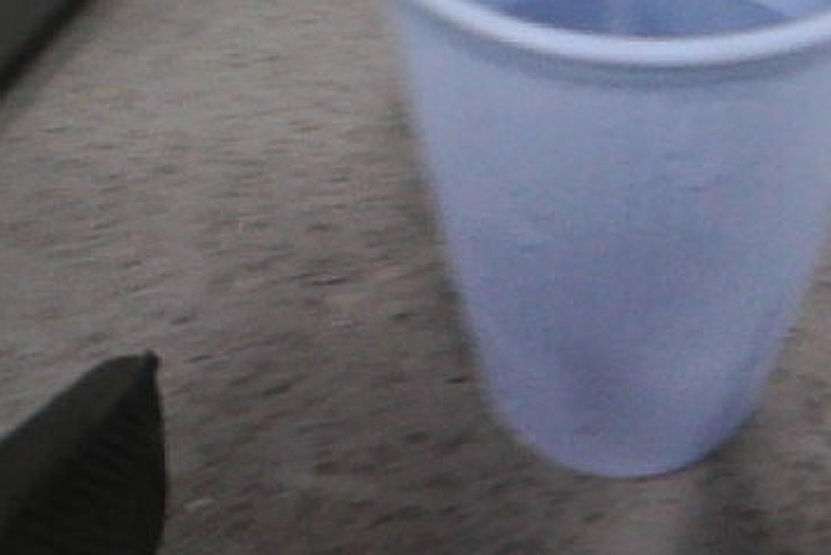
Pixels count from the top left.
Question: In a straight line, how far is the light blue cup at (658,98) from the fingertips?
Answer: 4.1 cm.

